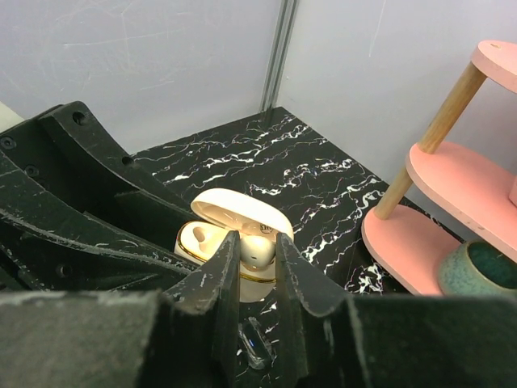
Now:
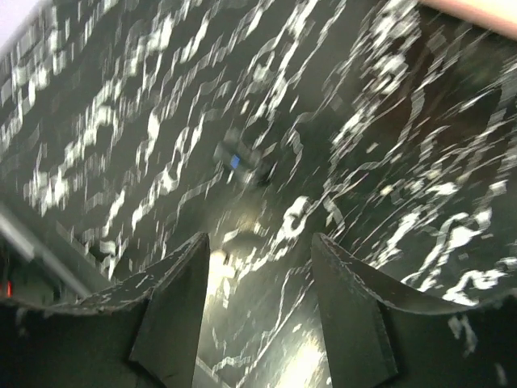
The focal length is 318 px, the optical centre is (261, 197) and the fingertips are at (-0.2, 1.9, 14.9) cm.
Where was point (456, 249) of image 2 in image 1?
out of view
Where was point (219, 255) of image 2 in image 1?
out of view
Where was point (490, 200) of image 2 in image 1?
out of view
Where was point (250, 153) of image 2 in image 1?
[263, 342]
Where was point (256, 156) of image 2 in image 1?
[267, 346]
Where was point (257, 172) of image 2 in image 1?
[264, 361]
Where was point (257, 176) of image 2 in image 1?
[263, 364]
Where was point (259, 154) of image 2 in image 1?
[271, 346]
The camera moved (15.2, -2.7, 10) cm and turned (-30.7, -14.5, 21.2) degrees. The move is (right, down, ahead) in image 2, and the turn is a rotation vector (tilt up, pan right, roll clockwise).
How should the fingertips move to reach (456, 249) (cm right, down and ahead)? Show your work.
In image 1: out of view, so can't triangulate
Estimated depth ≈ 29.7 cm
Right of the camera ≈ 18.5 cm
Down from the camera ≈ 4.9 cm
From the fingertips = (right, down, depth) − fingertips = (18.5, 4.9, 29.7) − (-0.2, 1.9, 14.9) = (18.7, 3.0, 14.8) cm
Is that point where the fingertips would close? no
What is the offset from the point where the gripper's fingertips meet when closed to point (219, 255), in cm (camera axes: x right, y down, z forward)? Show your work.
In image 1: out of view, so can't triangulate
Estimated depth ≈ 34.5 cm
Right of the camera = (x − centre x) × depth / focal length = (219 − 261) × 34.5 / 318 = -4.6 cm
Down from the camera = (y − centre y) × depth / focal length = (255 − 197) × 34.5 / 318 = 6.3 cm
From the fingertips = (right, down, depth) − fingertips = (-4.6, 6.3, 34.5) − (-0.2, 1.9, 14.9) = (-4.4, 4.4, 19.6) cm
Is that point where the fingertips would close? no
